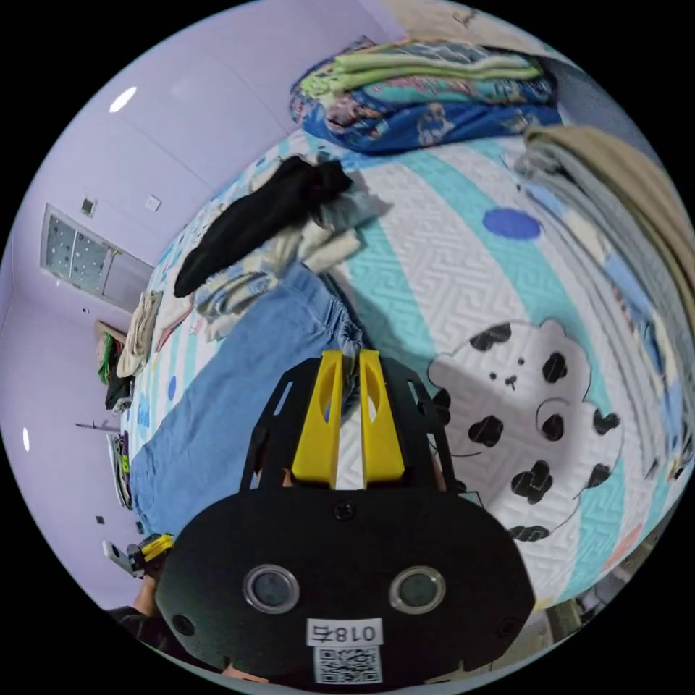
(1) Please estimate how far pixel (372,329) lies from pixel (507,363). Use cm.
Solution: 11.8 centimetres
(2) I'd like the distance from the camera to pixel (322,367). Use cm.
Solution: 10.5 centimetres
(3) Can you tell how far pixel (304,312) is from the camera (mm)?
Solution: 208 millimetres
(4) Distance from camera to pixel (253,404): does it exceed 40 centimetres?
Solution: no
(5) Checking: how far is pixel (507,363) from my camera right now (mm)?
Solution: 129 millimetres
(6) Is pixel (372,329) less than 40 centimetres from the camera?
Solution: yes
